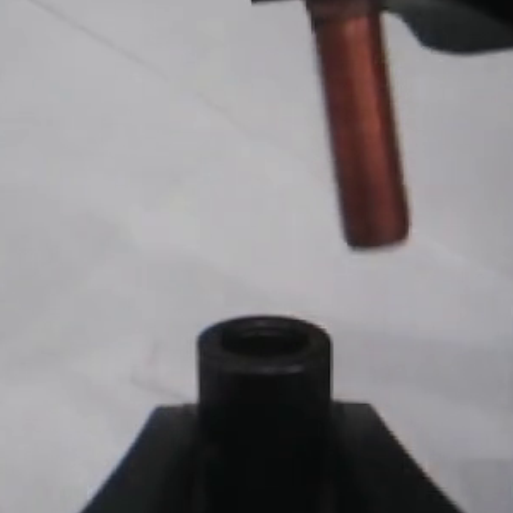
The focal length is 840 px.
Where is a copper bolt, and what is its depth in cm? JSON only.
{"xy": [359, 113], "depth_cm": 13.6}
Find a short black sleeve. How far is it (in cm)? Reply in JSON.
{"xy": [264, 419], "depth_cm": 10.2}
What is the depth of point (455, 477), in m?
0.46
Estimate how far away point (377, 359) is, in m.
0.51
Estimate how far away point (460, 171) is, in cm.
62.5
